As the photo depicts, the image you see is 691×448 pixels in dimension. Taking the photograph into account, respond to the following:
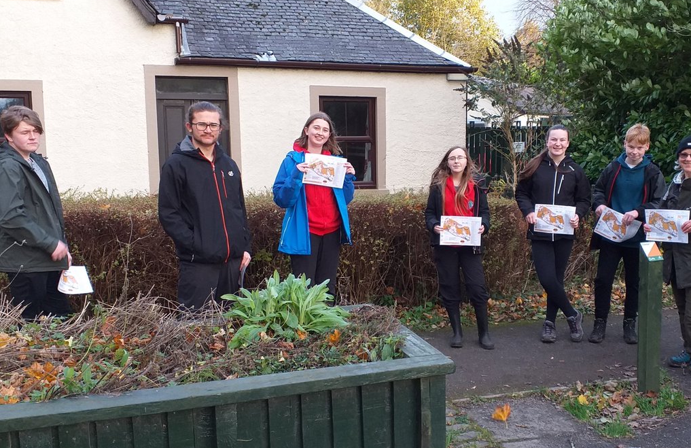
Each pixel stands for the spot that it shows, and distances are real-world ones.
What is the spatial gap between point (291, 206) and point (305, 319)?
1948 millimetres

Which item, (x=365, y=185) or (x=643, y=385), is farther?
(x=365, y=185)

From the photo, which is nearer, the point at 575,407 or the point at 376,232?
the point at 575,407

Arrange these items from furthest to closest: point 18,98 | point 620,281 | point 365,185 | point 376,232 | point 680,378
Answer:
point 365,185, point 18,98, point 620,281, point 376,232, point 680,378

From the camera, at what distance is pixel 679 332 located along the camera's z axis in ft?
20.2

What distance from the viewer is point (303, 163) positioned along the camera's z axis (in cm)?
477

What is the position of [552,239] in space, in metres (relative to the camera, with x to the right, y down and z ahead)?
(1.82, 0.14, 5.60)

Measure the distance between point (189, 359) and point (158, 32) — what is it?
29.8 ft

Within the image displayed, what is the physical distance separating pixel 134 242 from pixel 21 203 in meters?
1.37

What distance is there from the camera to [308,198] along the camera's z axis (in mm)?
5006

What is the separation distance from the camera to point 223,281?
434 cm

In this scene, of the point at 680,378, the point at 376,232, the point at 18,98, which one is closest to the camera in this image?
the point at 680,378

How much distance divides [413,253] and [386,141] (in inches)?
233

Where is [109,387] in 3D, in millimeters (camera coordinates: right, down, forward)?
(-903, 627, 2484)

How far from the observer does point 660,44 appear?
8445 mm

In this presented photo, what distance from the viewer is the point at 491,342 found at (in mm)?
5774

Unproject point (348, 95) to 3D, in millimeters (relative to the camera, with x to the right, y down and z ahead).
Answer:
(65, -2387, 11900)

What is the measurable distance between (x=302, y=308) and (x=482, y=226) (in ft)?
9.05

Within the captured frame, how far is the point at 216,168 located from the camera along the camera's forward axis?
426cm

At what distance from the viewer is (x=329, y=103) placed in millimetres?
12075

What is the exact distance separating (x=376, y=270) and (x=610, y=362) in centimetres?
233

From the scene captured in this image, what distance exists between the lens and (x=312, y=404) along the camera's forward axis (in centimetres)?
255

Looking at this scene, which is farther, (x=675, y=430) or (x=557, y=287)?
(x=557, y=287)
